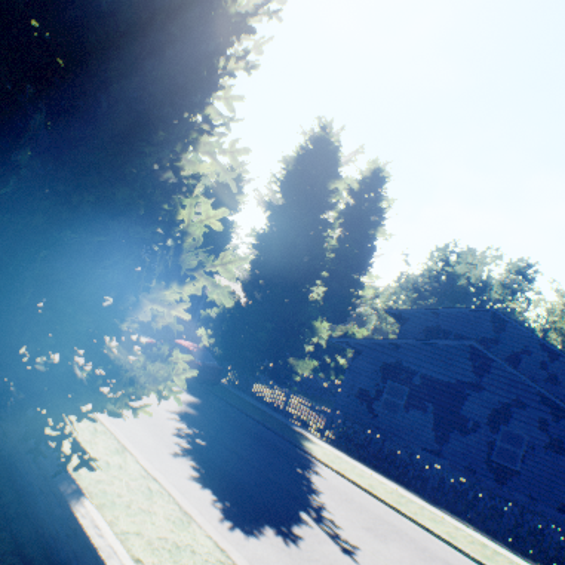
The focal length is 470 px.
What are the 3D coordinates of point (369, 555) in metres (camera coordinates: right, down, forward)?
(1.78, 5.91, 11.26)

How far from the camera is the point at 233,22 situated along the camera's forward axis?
25.5 ft

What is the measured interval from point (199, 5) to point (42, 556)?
839cm

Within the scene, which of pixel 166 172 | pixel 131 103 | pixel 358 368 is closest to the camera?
pixel 131 103

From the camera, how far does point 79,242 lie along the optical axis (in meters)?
6.64

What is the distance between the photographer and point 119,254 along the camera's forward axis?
703 cm

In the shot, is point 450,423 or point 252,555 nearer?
point 252,555

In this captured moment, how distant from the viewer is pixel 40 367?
876cm

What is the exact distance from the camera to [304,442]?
1958 centimetres

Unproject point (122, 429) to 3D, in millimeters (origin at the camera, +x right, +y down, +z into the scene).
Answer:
(-4241, 3822, 12195)

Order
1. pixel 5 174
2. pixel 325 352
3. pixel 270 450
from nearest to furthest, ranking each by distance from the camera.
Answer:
pixel 5 174 → pixel 270 450 → pixel 325 352

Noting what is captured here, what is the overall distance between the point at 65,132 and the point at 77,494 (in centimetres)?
494

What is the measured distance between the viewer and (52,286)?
5907mm

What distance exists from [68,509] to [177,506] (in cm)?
333

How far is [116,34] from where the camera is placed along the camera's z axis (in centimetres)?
714

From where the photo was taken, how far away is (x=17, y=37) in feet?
20.6

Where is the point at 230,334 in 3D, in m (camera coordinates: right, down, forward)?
(-2.88, 2.67, 25.11)

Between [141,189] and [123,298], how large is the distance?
1.95 meters

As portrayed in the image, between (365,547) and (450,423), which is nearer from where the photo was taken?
(365,547)

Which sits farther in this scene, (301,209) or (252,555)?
(301,209)

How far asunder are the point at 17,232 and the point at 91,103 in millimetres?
2550

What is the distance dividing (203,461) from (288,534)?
305 centimetres

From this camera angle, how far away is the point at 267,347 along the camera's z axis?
25.5 meters
